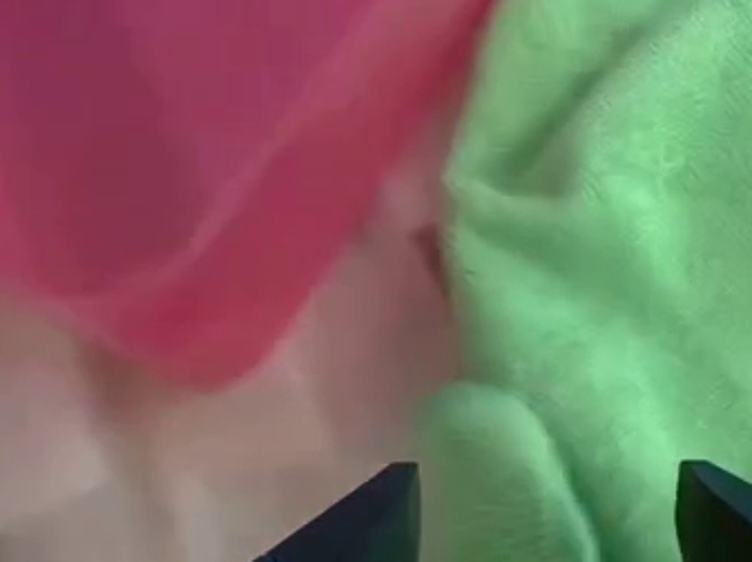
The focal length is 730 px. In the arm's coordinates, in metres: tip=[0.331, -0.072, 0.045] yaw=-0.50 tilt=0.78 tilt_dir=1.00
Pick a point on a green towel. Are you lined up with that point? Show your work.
Green towel: pixel (739, 119)
Where the gripper would land if it went straight down: (513, 557)
Error right in the image ≈ 0.064 m
Error up in the image ≈ 0.117 m
Image right, in the arm's axes = (cos(yaw), sin(yaw)) = (cos(-0.50), sin(-0.50)) = (0.878, -0.479)
Image up, in the arm's axes = (-sin(yaw), cos(yaw)) = (0.479, 0.878)
Move = error right * image right + error up * image up = 0.064 * (0.878, -0.479) + 0.117 * (0.479, 0.878) = (0.112, 0.072) m
Target = tip + move = (0.331, -0.072) + (0.112, 0.072) = (0.443, 0.000) m
Length of the move = sqrt(0.112^2 + 0.072^2) = 0.133 m
Lined up (within 0.02 m)? 0.133 >= 0.02, so no
